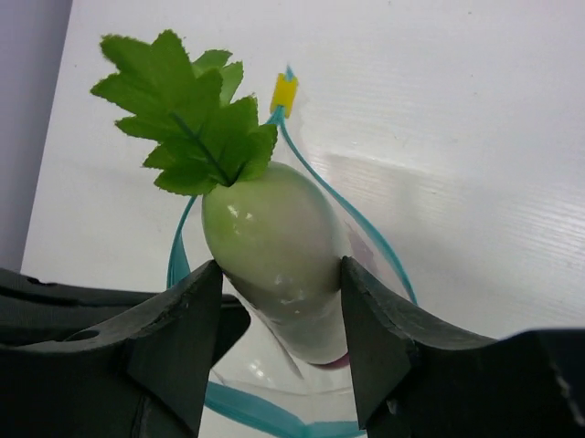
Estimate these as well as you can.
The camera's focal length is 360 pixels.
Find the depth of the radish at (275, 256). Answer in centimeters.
Around 12.8 cm.
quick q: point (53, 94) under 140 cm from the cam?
Yep.
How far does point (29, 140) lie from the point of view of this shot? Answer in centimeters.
54.4 cm from the camera.
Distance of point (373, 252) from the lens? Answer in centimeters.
Approximately 31.3 cm.
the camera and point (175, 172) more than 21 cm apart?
Nope.
